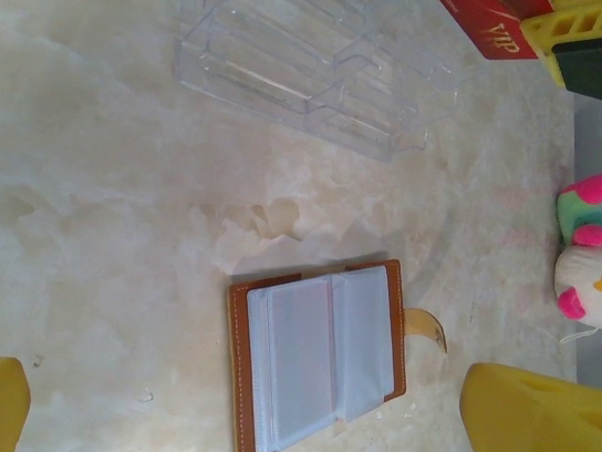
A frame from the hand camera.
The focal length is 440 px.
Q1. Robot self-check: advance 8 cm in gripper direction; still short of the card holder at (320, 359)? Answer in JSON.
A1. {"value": true}

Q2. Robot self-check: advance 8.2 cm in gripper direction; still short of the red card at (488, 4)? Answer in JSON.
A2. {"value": true}

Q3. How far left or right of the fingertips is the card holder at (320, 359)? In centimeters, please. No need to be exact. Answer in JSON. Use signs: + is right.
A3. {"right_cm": 5}

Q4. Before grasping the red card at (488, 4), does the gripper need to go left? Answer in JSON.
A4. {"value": false}

